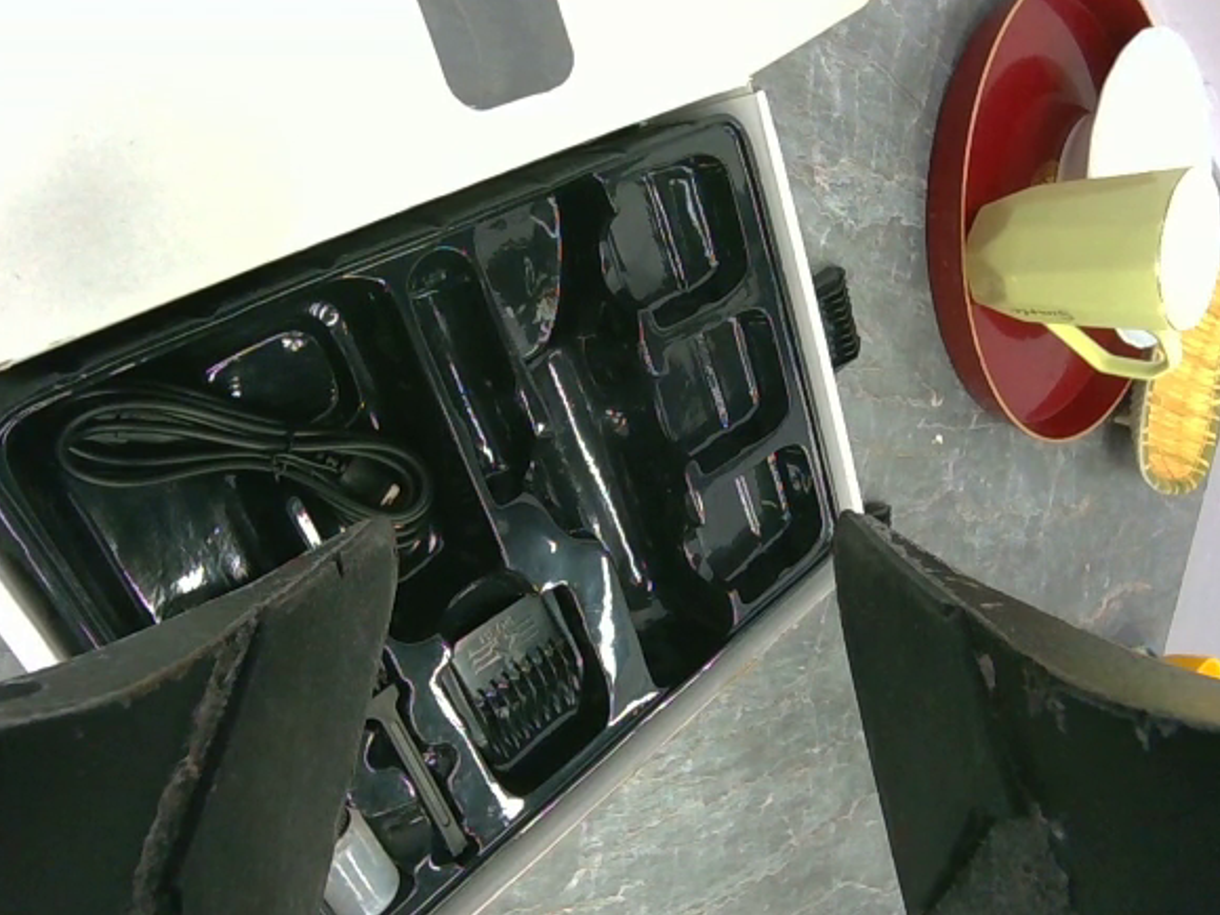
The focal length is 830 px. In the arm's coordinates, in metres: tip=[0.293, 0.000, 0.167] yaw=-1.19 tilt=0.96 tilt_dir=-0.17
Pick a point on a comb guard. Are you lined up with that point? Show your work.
Comb guard: at (516, 686)
Going straight down, the gripper lands at: (359, 449)
Error right in the picture: about 0.045 m
Error up in the picture: about -0.082 m
Picture right, in the arm's axes = (cos(yaw), sin(yaw)) = (cos(-1.19), sin(-1.19)) = (0.372, -0.928)
Picture up, in the arm's axes = (-sin(yaw), cos(yaw)) = (0.928, 0.372)
Move = error right * picture right + error up * picture up = 0.045 * (0.372, -0.928) + (-0.082) * (0.928, 0.372) = (-0.059, -0.072) m
Target = tip + move = (0.293, 0.000) + (-0.059, -0.072) = (0.234, -0.072) m
Length of the move = sqrt((-0.059)^2 + (-0.072)^2) = 0.093 m
Lined up (within 0.02 m)? 0.093 >= 0.02, so no
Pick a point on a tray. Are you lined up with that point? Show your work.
Tray: at (674, 371)
Going straight down, the gripper lands at: (359, 449)
Error right in the picture: about 0.115 m
Error up in the picture: about 0.022 m
Picture right, in the arm's axes = (cos(yaw), sin(yaw)) = (cos(-1.19), sin(-1.19)) = (0.372, -0.928)
Picture up, in the arm's axes = (-sin(yaw), cos(yaw)) = (0.928, 0.372)
Move = error right * picture right + error up * picture up = 0.115 * (0.372, -0.928) + 0.022 * (0.928, 0.372) = (0.063, -0.099) m
Target = tip + move = (0.293, 0.000) + (0.063, -0.099) = (0.356, -0.099) m
Length of the move = sqrt(0.063^2 + (-0.099)^2) = 0.117 m
Lined up (within 0.02 m)? 0.117 >= 0.02, so no
